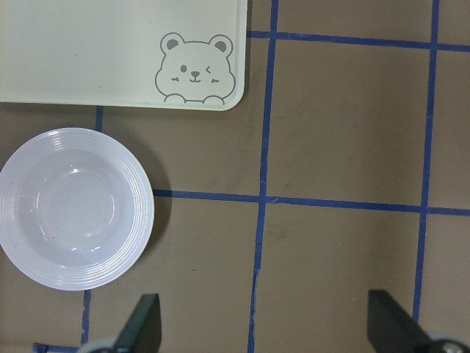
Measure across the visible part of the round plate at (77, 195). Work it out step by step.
True size ≈ 22.5 cm
Edge pixels: (77, 128), (77, 290)
Size in pixels = 290 − 128 = 162 px
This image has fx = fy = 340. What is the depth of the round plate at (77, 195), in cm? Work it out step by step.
Depth = focal length × true size / size in pixels = 340 × 22.5 / 162 = 47.2 cm
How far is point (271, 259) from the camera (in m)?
0.502
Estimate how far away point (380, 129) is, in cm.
50.2
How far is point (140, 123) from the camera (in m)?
0.499
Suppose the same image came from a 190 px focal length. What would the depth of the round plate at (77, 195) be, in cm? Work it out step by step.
Depth = focal length × true size / size in pixels = 190 × 22.5 / 162 = 26.4 cm
